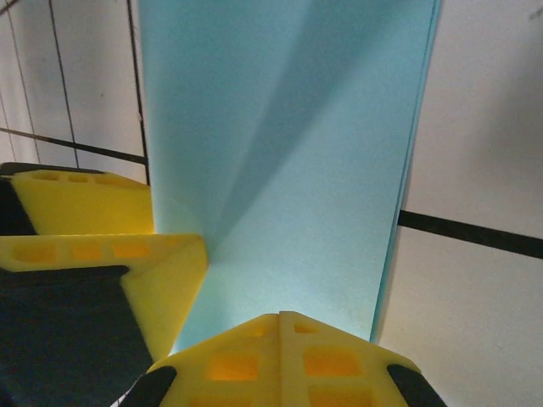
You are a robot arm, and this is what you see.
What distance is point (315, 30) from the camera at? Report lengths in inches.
3.3 inches
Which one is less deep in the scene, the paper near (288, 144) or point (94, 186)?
the paper near (288, 144)
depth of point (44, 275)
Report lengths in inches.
3.1 inches
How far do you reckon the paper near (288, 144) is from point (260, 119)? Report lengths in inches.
0.5 inches
